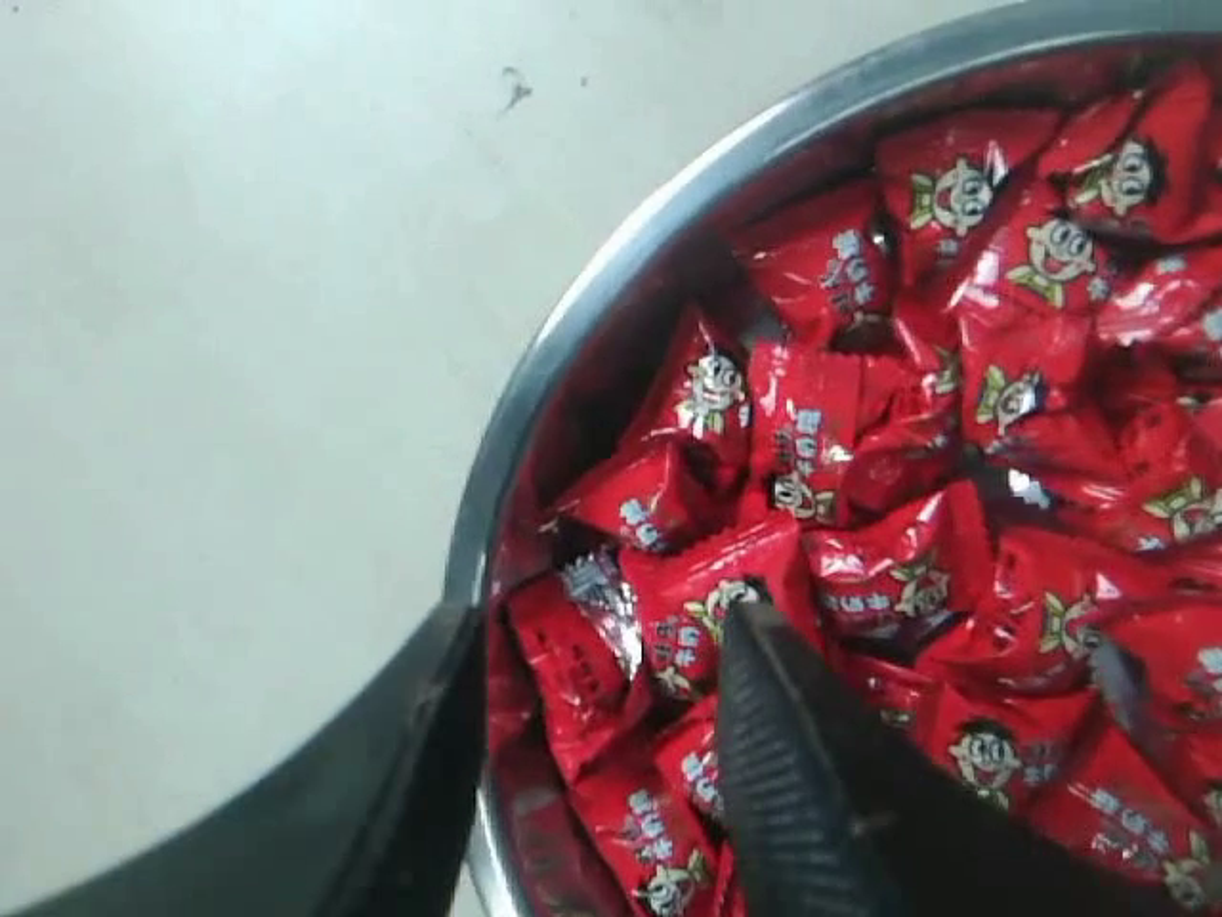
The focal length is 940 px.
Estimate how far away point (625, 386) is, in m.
0.183
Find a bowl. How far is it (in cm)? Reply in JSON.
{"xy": [1062, 52], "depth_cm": 14.6}
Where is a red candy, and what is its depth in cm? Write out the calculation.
Pixel: (816, 258)
Opposite edges: (798, 205), (852, 327)
Size in the image = sqrt((852 - 798)^2 + (327 - 205)^2) = 133 px
True size: about 2.5 cm
Depth = focal length * true size / size in the image = 940 * 2.5 / 133 = 17.7 cm
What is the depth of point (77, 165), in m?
0.224
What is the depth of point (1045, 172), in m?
0.160
